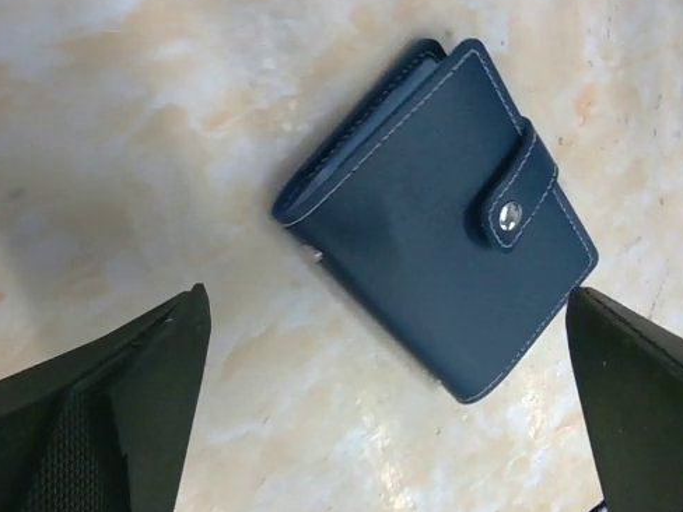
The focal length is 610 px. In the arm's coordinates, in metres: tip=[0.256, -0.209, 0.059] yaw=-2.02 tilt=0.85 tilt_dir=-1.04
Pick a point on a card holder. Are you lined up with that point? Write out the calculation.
Card holder: at (424, 203)
Where the gripper would land if lowered straight down: (332, 276)
Error right in the picture ≈ 0.028 m
Error up in the picture ≈ 0.019 m
Picture right, in the arm's axes = (cos(yaw), sin(yaw)) = (cos(-2.02), sin(-2.02)) = (-0.434, -0.901)
Picture up, in the arm's axes = (-sin(yaw), cos(yaw)) = (0.901, -0.434)
Move = error right · picture right + error up · picture up = 0.028 · (-0.434, -0.901) + 0.019 · (0.901, -0.434) = (0.005, -0.033) m
Target = tip + move = (0.256, -0.209) + (0.005, -0.033) = (0.261, -0.242) m
Length of the move = √(0.005² + (-0.033)²) = 0.033 m
Lined up (within 0.02 m)? 0.033 ≥ 0.02, so no
